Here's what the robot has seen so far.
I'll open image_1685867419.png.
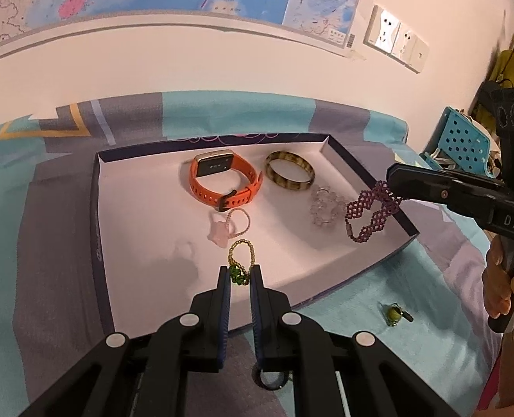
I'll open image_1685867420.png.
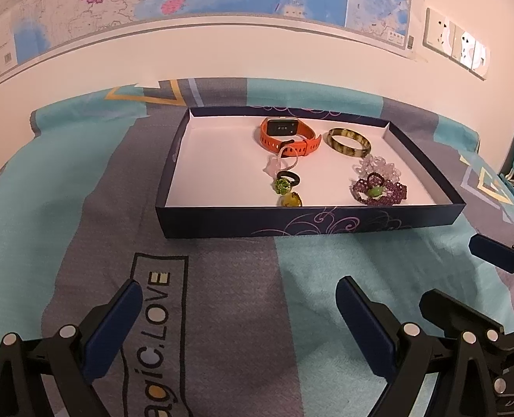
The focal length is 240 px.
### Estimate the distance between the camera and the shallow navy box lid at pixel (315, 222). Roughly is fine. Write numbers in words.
one hundred seventy-two millimetres

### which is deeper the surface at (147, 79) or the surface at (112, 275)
the surface at (147, 79)

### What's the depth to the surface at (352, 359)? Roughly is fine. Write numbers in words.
one hundred fifteen millimetres

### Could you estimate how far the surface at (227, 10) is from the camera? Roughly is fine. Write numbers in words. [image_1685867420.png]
two hundred seventy-two millimetres

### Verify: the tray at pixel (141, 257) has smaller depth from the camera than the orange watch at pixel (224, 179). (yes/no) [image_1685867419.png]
yes

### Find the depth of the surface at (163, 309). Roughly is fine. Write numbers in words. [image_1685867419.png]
one hundred forty-one millimetres

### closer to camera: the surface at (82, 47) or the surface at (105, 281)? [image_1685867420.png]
the surface at (105, 281)

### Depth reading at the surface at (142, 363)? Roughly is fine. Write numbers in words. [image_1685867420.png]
one hundred two millimetres

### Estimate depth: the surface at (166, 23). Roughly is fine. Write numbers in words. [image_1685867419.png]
two hundred eight millimetres

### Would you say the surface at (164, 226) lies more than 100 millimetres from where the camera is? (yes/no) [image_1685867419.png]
yes

